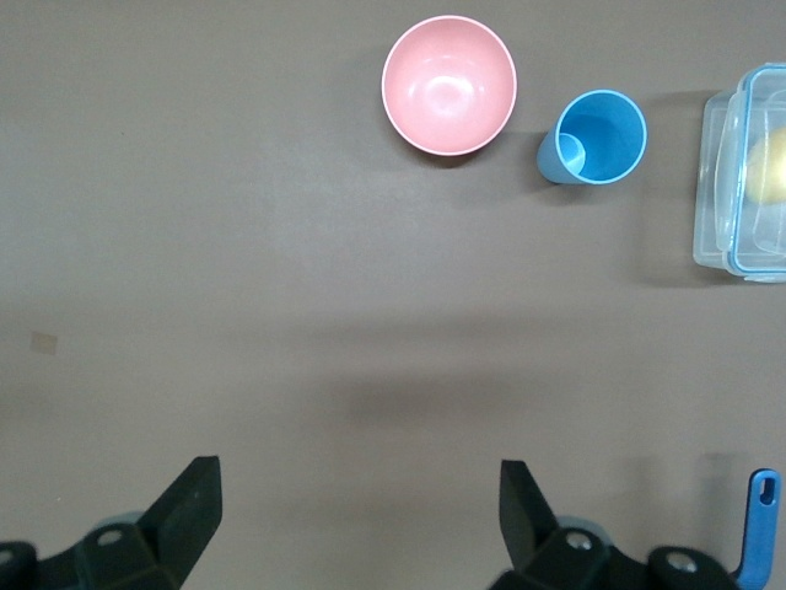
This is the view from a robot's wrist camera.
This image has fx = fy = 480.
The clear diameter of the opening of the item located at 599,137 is 0.076 metres.
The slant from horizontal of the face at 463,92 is 13 degrees.
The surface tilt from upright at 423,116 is 78 degrees.
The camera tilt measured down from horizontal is 84 degrees.
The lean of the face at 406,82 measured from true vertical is 54 degrees.
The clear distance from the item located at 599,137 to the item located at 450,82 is 0.038 metres.
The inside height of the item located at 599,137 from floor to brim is 0.102 metres.
